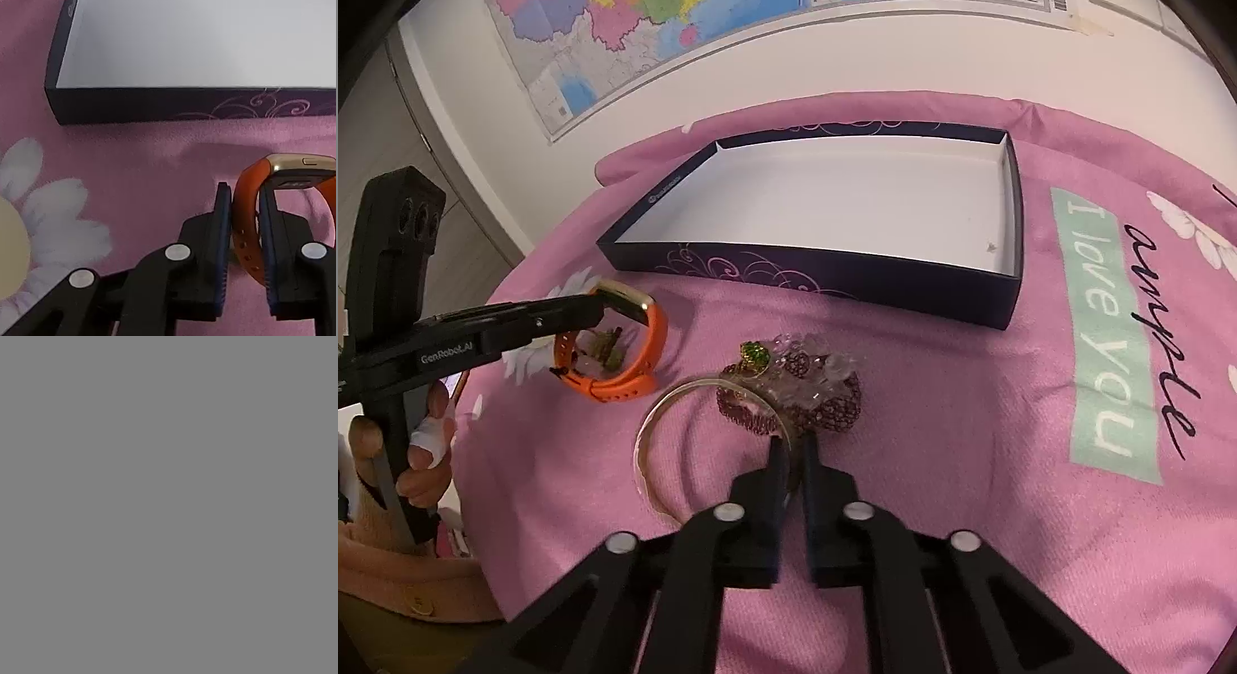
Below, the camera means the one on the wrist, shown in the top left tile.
- Can you tell how far the orange watch seen at (247, 208) is from the camera?
- It's about 11.5 cm away.
- For this image, determine the depth of the point at (144, 205).
- Roughly 15.7 cm.
- So how far away from us is the point at (295, 313) in this picture?
- It's about 6.9 cm away.
- Can you measure the point at (261, 269) to the orange watch seen at (247, 208)?
- I get 2.7 cm.
- 30 cm: is the point at (261, 269) farther than that from the camera? Yes or no?
- No.
- So how far is the point at (325, 107) from the point at (272, 37)?
- Best guess: 7.7 cm.
- How far into the scene is the point at (151, 273), counting from the camera?
- Somewhere near 7.8 cm.
- What's the distance from my viewpoint to the point at (272, 37)?
- Roughly 21.5 cm.
